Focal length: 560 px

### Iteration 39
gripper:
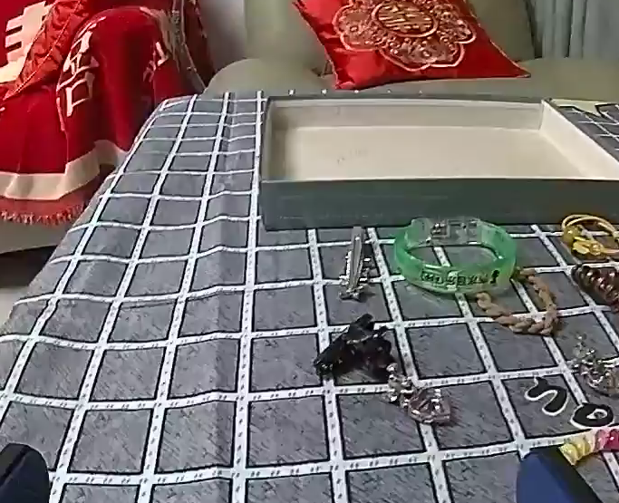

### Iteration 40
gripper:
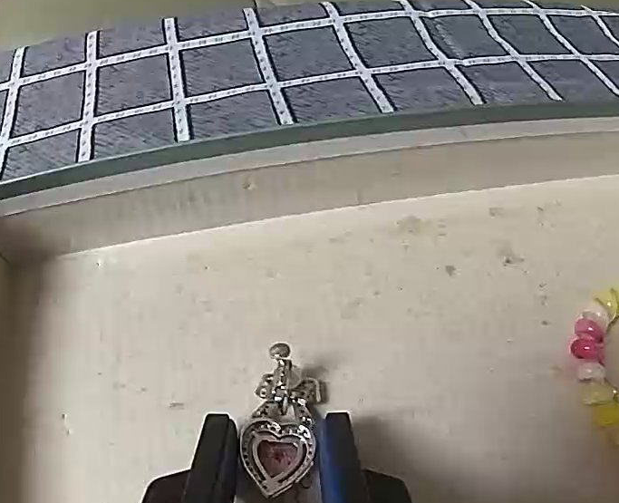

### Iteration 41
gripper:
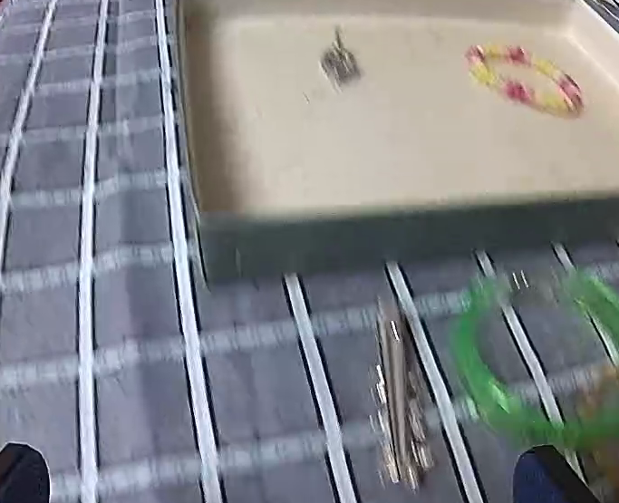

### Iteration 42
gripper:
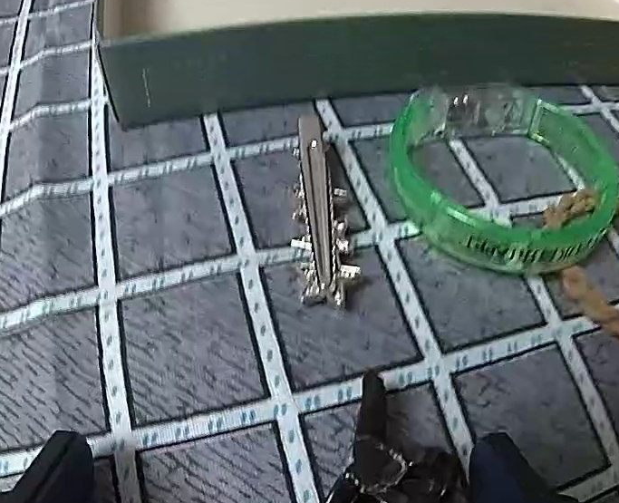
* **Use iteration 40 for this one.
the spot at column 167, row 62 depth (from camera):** 240 mm.
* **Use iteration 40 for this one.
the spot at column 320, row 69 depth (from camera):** 235 mm.
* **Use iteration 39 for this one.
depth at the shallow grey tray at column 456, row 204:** 366 mm.
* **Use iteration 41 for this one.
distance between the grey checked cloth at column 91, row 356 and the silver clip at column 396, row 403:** 104 mm.
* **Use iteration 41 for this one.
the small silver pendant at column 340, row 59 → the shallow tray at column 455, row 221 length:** 140 mm.
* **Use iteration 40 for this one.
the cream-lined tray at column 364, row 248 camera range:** 166 mm.
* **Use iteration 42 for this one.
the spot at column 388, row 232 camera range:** 160 mm.
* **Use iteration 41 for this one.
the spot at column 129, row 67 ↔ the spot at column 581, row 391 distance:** 278 mm.
